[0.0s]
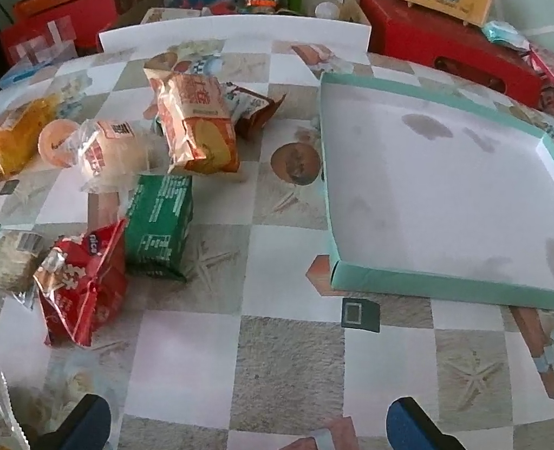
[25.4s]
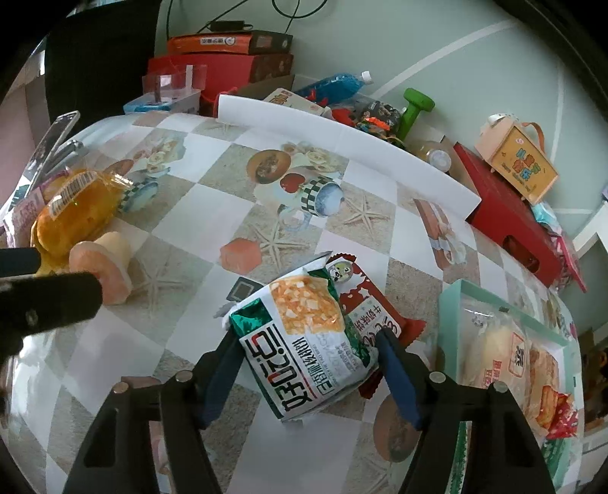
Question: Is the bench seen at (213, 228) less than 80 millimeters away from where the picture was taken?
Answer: No

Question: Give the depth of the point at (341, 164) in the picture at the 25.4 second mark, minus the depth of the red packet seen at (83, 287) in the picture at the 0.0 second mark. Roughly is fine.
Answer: 86 millimeters

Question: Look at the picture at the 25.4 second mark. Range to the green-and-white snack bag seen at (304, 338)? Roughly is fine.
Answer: About 100 millimeters

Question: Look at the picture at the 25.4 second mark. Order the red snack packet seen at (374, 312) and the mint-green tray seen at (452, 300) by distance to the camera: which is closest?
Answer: The red snack packet

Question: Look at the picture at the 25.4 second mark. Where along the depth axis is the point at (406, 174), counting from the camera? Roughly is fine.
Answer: About 274 millimeters

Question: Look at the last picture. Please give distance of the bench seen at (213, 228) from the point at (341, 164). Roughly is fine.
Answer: About 154 millimeters

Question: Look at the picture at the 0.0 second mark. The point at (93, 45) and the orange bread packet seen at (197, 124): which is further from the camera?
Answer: The point at (93, 45)

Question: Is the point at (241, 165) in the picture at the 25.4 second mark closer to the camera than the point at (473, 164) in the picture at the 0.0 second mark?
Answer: Yes

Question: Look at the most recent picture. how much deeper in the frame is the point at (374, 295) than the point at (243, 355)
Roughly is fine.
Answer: About 34 millimeters

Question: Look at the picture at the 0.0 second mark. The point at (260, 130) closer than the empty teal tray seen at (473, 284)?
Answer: No

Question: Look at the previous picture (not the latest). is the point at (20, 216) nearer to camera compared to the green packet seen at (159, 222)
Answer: No

